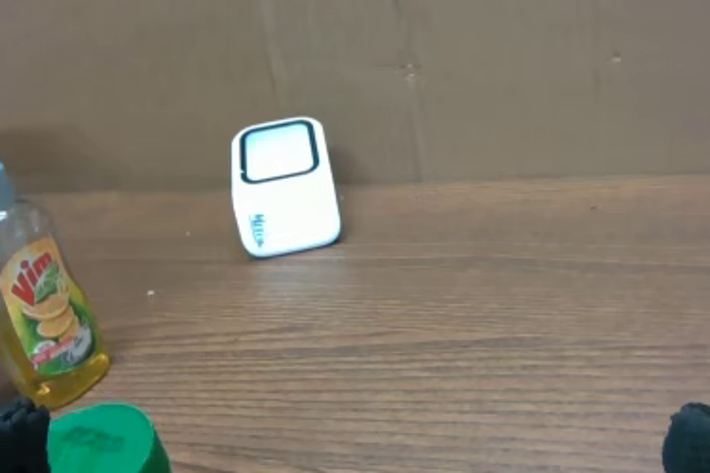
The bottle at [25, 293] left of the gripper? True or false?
True

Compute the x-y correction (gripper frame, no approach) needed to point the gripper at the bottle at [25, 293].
Left: 21.6 cm; down: 13.5 cm

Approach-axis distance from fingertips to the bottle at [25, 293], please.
Roughly 24.9 cm

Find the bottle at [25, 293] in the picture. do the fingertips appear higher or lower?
Lower

